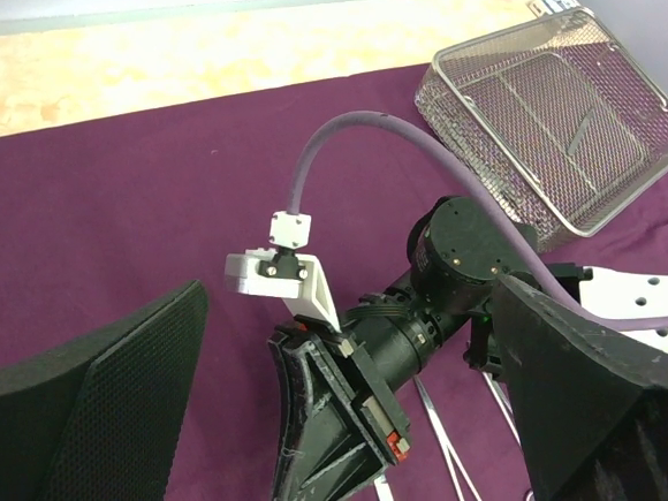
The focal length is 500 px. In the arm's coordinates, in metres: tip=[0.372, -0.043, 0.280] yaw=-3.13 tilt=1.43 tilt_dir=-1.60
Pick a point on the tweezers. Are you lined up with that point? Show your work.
Tweezers: at (450, 457)
Going straight down, the gripper lands at: (237, 429)
Error right in the picture ≈ 0.177 m
Error up in the picture ≈ -0.011 m
Picture right, in the arm's axes = (cos(yaw), sin(yaw)) = (cos(-3.13), sin(-3.13)) = (-1.000, -0.012)
Picture up, in the arm's axes = (-sin(yaw), cos(yaw)) = (0.012, -1.000)
Move = error right × picture right + error up × picture up = 0.177 × (-1.000, -0.012) + (-0.011) × (0.012, -1.000) = (-0.177, 0.009) m
New position = tip + move = (0.372, -0.043) + (-0.177, 0.009) = (0.195, -0.034) m
Distance to move = √((-0.177)² + 0.009²) = 0.177 m
Lined up (within 0.02 m)? 0.177 ≥ 0.02, so no
